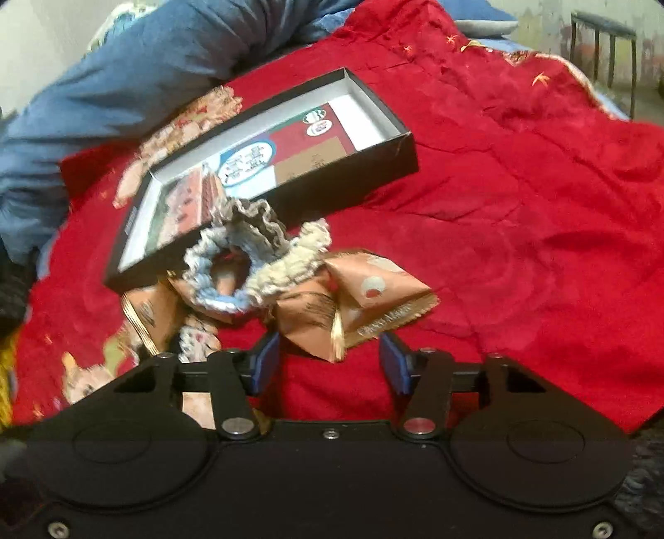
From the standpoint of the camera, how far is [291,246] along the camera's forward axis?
19.1 cm

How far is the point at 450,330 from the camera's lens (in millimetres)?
159

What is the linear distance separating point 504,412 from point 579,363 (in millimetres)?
112

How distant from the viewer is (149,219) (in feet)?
1.170

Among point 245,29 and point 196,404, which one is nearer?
point 196,404

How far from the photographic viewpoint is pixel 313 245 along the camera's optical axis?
0.615ft

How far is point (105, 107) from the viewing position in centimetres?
50.0

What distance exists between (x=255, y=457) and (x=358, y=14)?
2.463 feet

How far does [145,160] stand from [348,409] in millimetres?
610

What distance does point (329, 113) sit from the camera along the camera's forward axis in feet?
1.122

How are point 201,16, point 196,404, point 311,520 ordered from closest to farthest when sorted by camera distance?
point 311,520 → point 196,404 → point 201,16

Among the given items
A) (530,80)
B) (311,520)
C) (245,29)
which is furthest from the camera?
(245,29)

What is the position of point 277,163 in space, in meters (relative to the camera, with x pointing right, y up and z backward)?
(-0.057, 0.105, -0.316)

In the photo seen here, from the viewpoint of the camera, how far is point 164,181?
0.401 metres

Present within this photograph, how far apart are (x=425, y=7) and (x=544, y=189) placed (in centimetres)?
50.6

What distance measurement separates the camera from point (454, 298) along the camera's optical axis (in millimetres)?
170

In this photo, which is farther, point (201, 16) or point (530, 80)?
point (201, 16)

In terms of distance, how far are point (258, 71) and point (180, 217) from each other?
1.523 ft

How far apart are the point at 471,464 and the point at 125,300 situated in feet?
0.850

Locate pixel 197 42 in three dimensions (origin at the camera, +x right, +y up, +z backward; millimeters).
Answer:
(-290, 478, -503)

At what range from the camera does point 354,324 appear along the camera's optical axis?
17.0 centimetres

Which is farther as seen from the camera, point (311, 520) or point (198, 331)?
point (198, 331)

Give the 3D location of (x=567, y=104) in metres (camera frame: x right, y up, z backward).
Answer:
(0.251, 0.166, -0.222)
